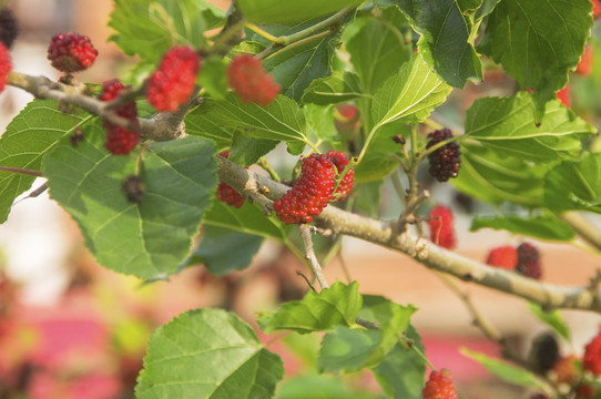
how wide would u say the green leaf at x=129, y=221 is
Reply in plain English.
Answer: I'd say 2.2 inches.
